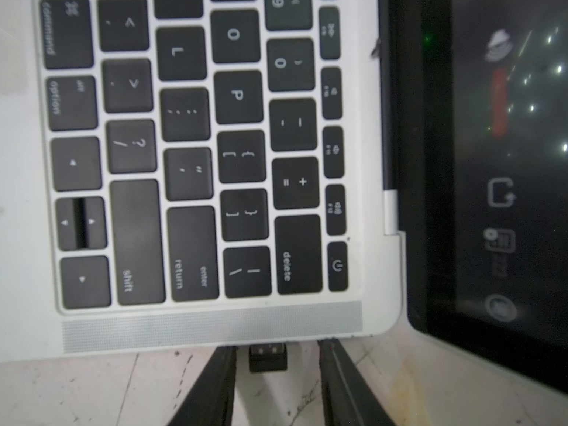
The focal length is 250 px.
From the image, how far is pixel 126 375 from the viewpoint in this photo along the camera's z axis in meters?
0.096

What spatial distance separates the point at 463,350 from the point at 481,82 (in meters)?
0.073

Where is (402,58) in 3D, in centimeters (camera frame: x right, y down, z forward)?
(4.0, -4.9, 8.6)

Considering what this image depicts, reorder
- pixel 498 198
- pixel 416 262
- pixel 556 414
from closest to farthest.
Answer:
1. pixel 498 198
2. pixel 416 262
3. pixel 556 414

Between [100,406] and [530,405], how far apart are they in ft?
0.581

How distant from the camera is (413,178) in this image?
8.6cm

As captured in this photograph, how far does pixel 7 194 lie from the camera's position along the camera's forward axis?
0.263 feet

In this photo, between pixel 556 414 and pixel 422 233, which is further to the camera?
pixel 556 414

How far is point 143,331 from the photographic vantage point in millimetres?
86

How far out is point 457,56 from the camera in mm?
73

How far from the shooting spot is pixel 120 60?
8.1 centimetres

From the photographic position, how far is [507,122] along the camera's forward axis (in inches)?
2.55

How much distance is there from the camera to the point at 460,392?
0.350 ft

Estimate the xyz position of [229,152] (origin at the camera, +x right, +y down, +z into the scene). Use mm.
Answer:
(-19, -20, 85)

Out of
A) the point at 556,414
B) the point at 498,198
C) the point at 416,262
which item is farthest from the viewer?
the point at 556,414

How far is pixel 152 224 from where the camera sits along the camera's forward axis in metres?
0.085

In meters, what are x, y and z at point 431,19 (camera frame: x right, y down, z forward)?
(0.046, -0.056, 0.077)

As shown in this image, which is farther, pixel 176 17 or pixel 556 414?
pixel 556 414

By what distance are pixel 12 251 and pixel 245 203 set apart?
0.080 m

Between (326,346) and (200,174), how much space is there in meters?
0.072

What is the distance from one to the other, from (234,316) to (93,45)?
98mm

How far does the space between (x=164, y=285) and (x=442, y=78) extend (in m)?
0.110
